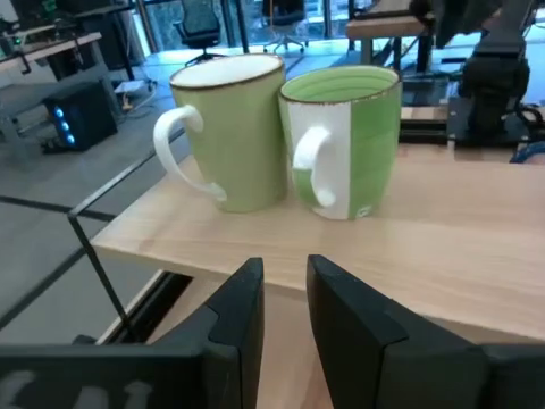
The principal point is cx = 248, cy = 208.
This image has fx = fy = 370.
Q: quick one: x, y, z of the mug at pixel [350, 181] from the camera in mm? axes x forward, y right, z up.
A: 267, 74, 20
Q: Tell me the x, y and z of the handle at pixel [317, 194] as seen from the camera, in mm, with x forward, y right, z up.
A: 251, 47, 9
